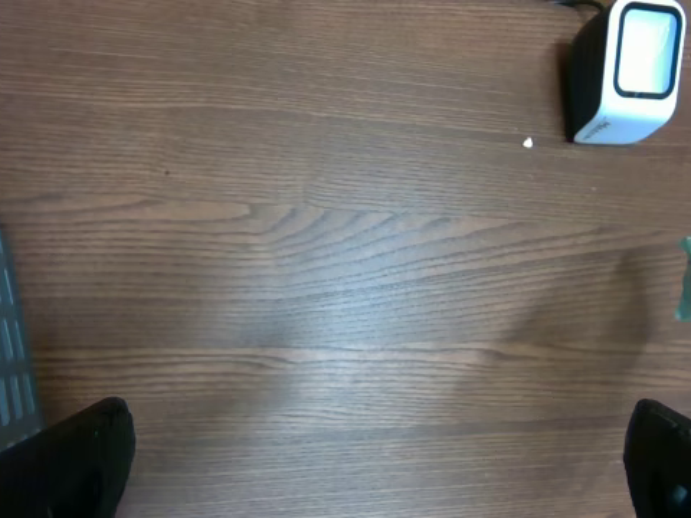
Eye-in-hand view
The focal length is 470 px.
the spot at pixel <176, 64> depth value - 42 cm
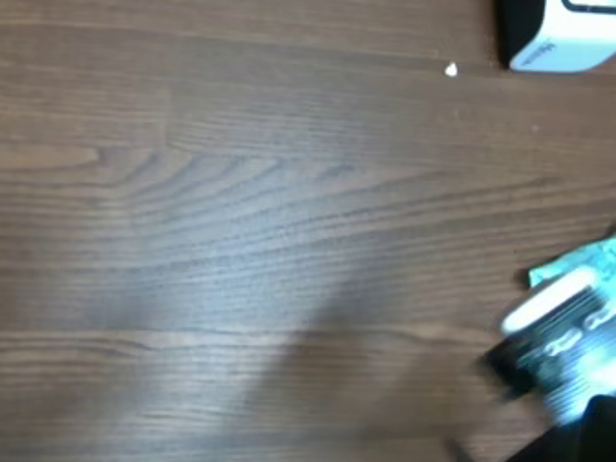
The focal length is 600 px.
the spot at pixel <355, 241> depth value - 45 cm
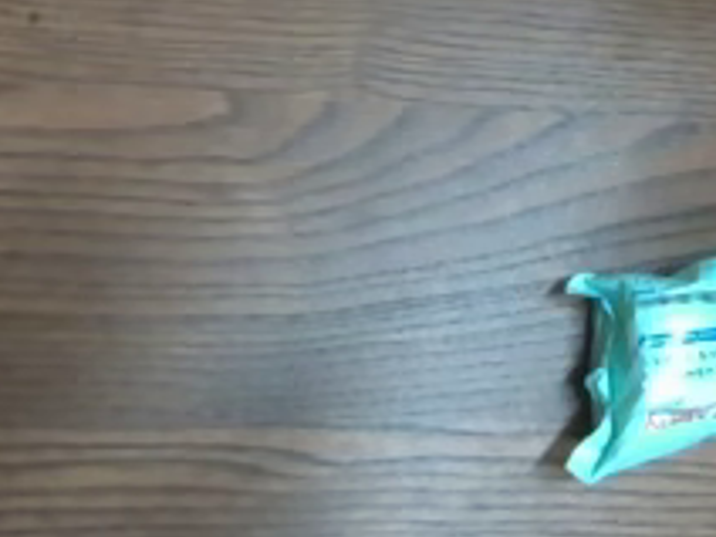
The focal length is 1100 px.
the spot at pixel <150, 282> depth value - 41 cm
